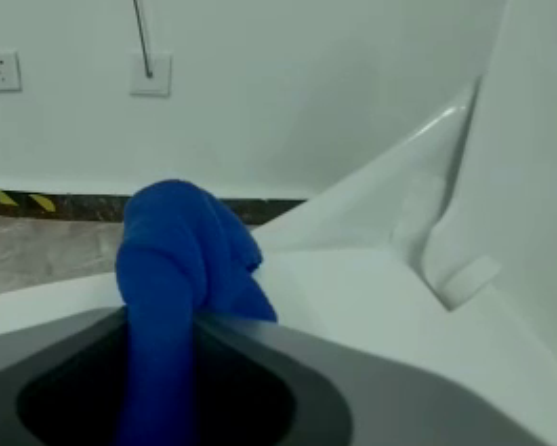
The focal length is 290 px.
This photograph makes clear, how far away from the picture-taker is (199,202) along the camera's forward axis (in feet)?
0.377

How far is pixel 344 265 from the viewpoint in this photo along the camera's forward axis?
0.173 m

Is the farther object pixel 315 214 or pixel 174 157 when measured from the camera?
pixel 174 157

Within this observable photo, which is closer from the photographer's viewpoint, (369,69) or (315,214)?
(315,214)

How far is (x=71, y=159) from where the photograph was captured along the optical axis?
0.551m

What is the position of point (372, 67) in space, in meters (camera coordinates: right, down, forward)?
(0.251, -0.359, 0.673)

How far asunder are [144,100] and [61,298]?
552mm

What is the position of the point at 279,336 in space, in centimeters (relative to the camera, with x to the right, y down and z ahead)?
(0.2, 3.5, 9.3)

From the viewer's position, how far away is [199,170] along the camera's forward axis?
693 mm

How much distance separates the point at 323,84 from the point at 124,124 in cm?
47.4

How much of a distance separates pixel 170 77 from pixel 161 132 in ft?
0.436

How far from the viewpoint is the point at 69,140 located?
52.0 cm

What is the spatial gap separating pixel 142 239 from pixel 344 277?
11.2 cm

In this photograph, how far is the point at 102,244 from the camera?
2.033ft

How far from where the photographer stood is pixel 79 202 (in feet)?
2.008

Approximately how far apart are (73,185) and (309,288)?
2.257ft

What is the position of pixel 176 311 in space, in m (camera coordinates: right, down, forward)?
(-0.034, 0.032, 0.097)

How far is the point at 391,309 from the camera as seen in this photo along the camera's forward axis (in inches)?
6.25

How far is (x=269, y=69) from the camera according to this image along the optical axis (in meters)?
0.592

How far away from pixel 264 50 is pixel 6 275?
30.43 inches

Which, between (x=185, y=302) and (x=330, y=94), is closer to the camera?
(x=185, y=302)

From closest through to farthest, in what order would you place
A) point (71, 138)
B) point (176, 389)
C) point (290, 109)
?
point (176, 389), point (71, 138), point (290, 109)

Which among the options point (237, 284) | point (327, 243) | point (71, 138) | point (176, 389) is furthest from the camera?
point (71, 138)
